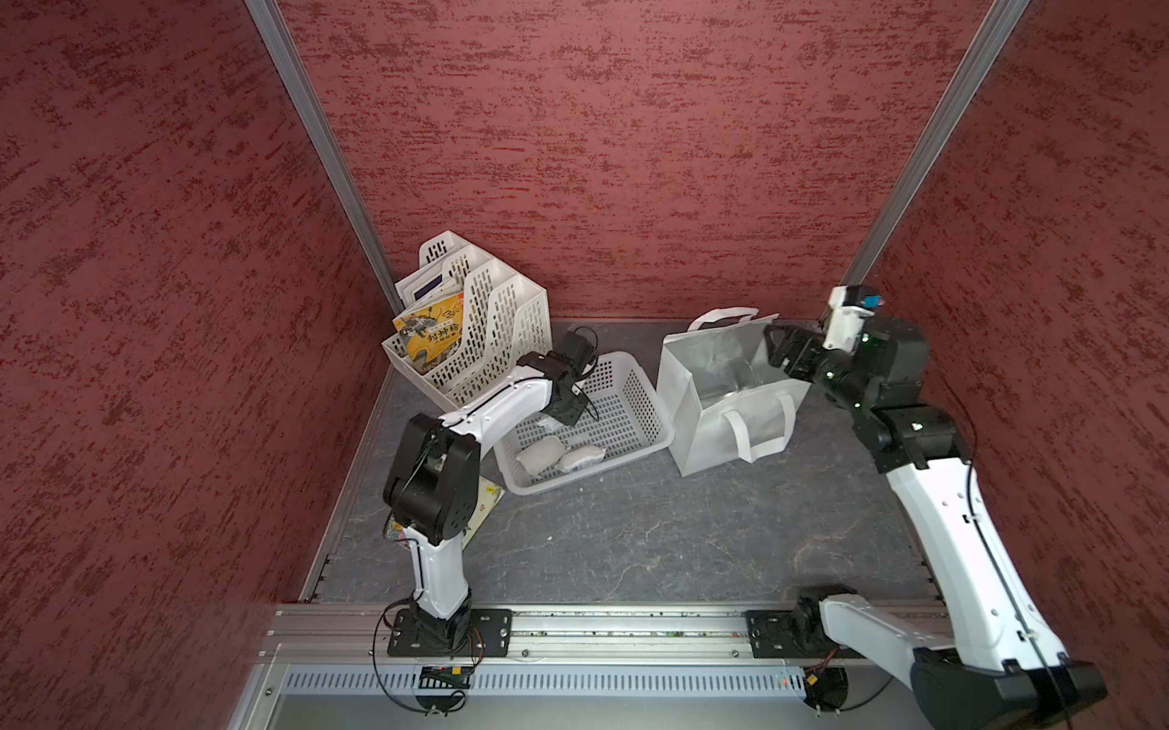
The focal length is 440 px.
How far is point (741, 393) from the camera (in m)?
0.786
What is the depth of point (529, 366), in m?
0.665
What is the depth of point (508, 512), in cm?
89.3
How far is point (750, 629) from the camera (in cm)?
75.5
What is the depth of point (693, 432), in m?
0.795
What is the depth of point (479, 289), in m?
0.989
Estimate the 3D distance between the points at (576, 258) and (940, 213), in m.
0.773
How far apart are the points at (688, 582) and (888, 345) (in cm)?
55.7
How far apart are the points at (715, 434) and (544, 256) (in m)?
0.599
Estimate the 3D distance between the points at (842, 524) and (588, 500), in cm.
51.1
